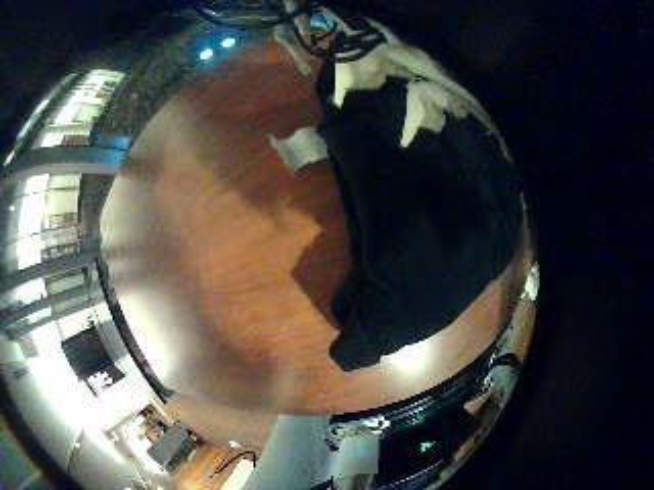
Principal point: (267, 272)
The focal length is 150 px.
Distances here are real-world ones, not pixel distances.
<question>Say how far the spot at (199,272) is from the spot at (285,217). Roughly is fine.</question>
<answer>Roughly 0.12 m.</answer>
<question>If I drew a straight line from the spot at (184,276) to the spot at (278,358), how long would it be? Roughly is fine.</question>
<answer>Roughly 0.16 m.</answer>
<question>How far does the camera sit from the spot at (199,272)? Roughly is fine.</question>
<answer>Roughly 0.18 m.</answer>
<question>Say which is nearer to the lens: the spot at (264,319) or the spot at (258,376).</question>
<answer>The spot at (264,319).</answer>
